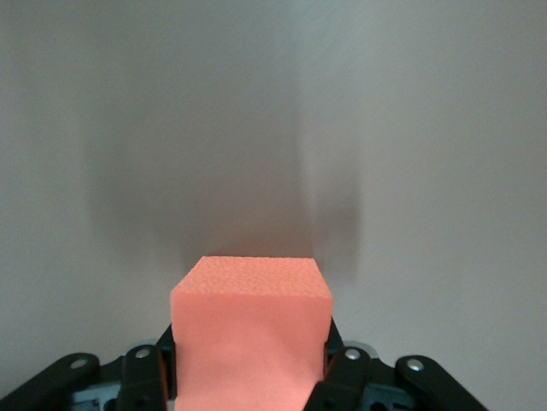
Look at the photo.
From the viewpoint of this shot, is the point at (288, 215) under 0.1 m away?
no

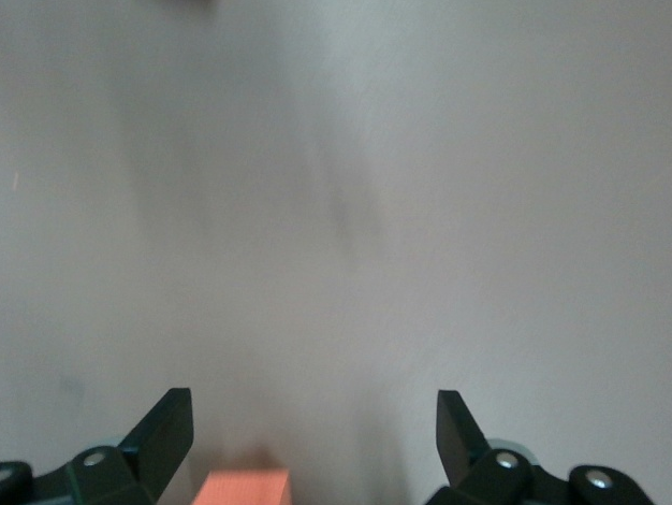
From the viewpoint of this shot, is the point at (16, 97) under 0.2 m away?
no

